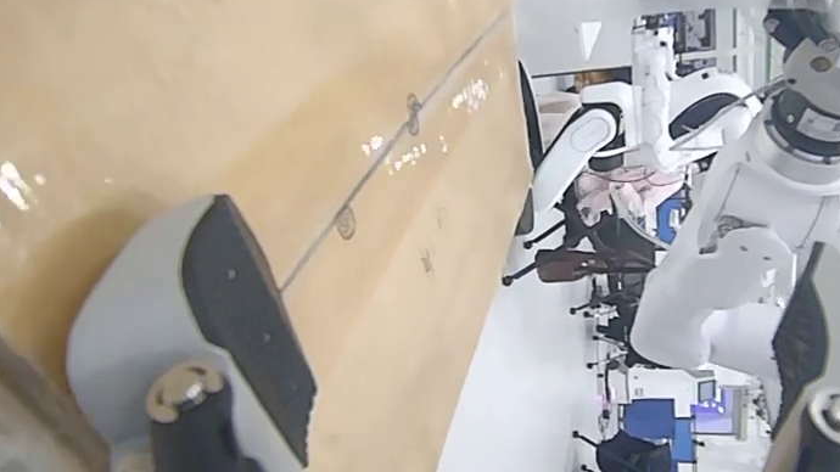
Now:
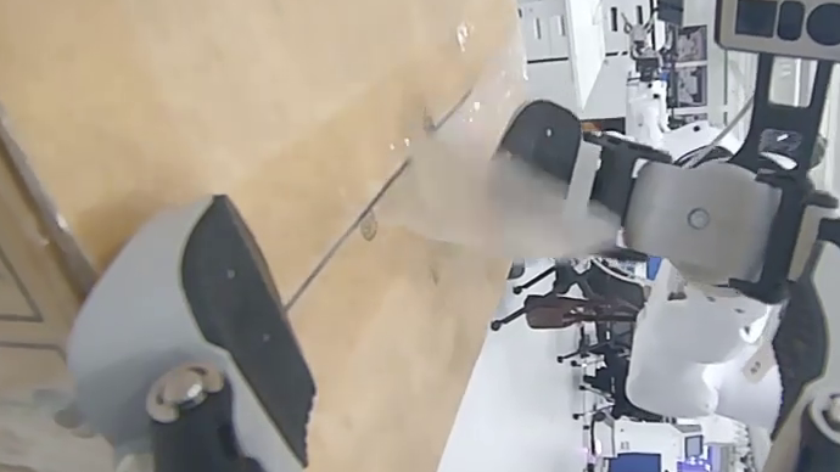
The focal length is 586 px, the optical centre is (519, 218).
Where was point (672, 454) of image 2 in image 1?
[686, 398]
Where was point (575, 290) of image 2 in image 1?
[585, 243]
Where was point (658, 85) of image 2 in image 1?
[664, 32]
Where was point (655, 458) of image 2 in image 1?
[669, 402]
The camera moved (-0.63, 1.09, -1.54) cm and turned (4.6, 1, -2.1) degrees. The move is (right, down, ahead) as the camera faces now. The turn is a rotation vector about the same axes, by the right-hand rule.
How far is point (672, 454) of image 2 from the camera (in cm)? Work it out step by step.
In image 1: (686, 398)
Lens distortion: small
Corrected for the turn = (686, 398) rotated by (-4.6, -1, 2.1) degrees = (672, 456)
Parallax in y = 456 - 454 = 2 px, too small to triangulate
Estimated depth: about 512.4 cm
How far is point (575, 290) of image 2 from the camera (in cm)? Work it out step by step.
In image 1: (585, 243)
Lens distortion: small
Corrected for the turn = (585, 243) rotated by (-4.6, -1, 2.1) degrees = (573, 293)
Parallax in y = 293 - 290 = 3 px, too small to triangulate
Estimated depth: about 312.2 cm
